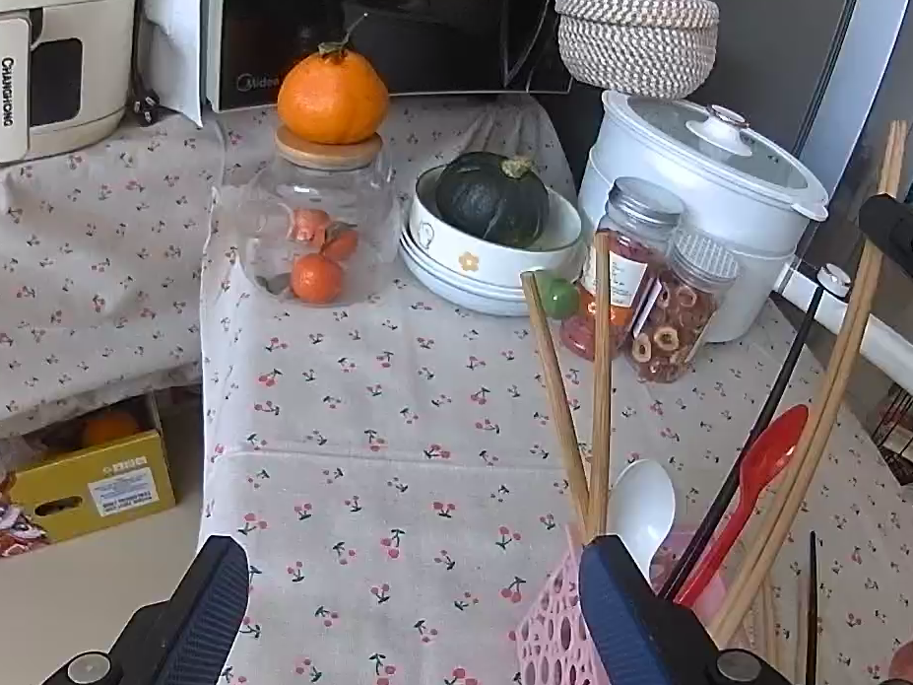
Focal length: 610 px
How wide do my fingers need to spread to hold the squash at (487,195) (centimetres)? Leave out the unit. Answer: 9.9
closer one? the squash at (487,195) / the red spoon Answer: red spoon
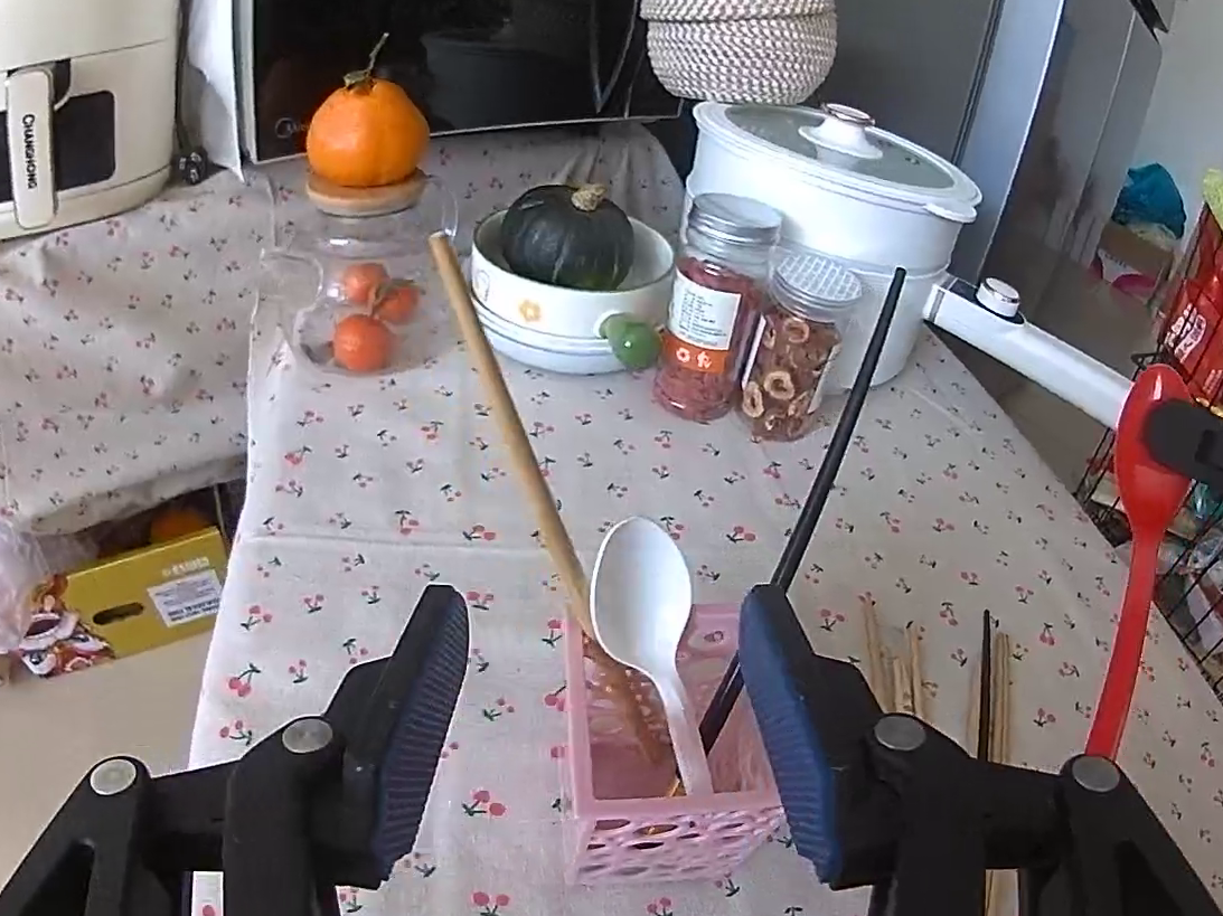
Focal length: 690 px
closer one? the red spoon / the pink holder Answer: red spoon
